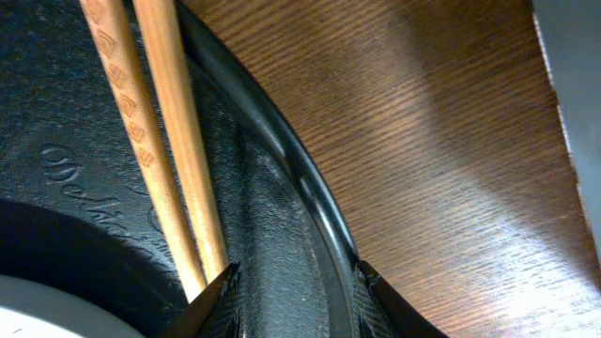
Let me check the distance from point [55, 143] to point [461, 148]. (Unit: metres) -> 0.135 m or so.
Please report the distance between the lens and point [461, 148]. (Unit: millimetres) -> Roughly 103 mm from the viewpoint.
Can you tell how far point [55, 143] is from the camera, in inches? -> I'd estimate 3.9 in.
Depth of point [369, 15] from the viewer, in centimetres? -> That's 8.9 cm.
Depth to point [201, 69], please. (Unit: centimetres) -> Depth: 8.5 cm.
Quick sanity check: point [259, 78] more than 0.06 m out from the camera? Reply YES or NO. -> YES.
